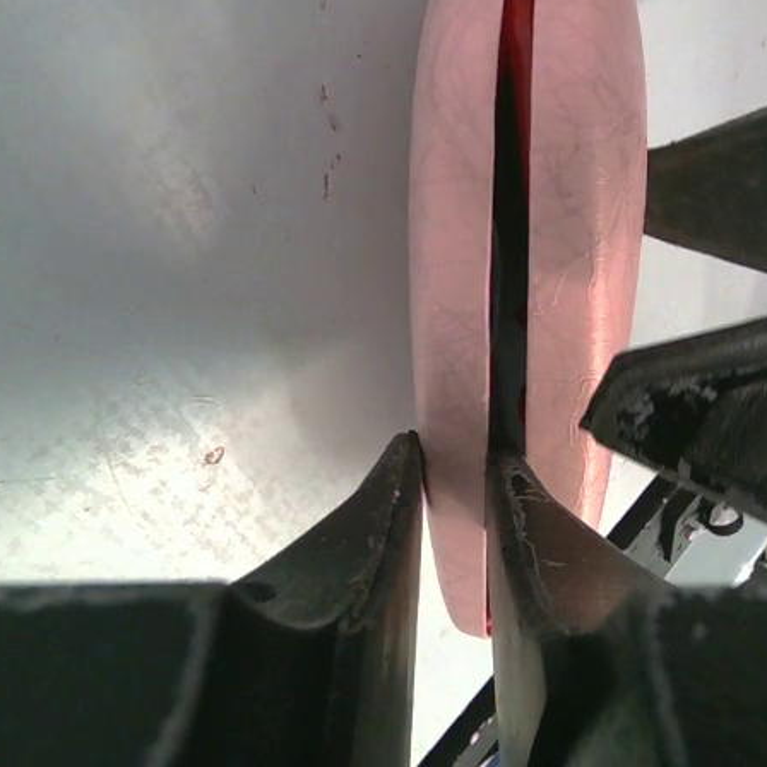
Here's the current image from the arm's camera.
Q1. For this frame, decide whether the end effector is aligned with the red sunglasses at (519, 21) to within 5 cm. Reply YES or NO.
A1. NO

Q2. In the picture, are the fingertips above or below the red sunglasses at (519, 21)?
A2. Below

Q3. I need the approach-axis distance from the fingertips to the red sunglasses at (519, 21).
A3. Around 0.027 m

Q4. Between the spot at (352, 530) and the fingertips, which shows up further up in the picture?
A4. The fingertips

